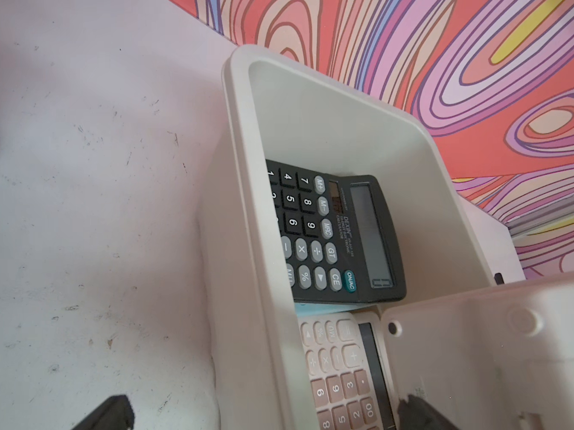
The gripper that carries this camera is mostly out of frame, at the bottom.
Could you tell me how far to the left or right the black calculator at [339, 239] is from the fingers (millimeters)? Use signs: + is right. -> +66
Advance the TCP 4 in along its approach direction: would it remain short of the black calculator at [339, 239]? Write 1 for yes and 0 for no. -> 1
